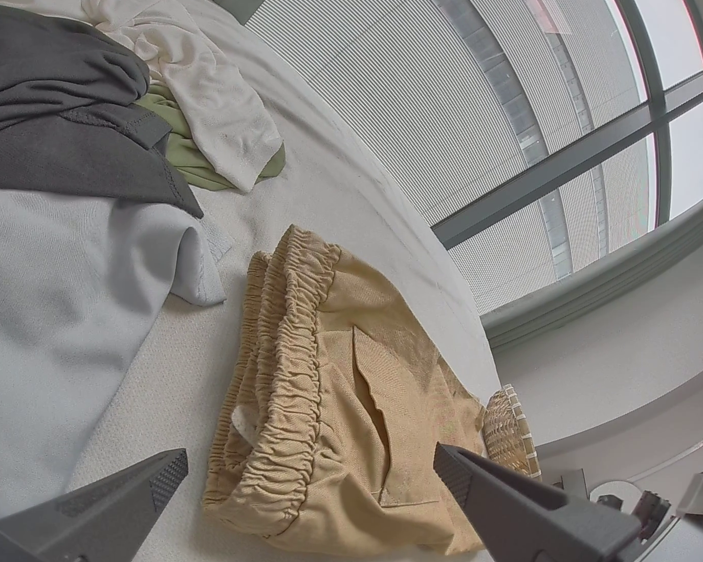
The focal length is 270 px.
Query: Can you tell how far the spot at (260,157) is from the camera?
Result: Depth: 23.9cm.
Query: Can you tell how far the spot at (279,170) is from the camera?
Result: Depth: 28.5cm.
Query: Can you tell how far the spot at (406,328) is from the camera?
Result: Depth: 25.1cm.
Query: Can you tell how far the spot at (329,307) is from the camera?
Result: Depth: 15.1cm.
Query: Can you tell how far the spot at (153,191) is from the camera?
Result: Depth: 10.9cm.
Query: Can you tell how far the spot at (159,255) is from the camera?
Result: Depth: 10.1cm.
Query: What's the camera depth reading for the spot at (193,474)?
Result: Around 8.4cm.
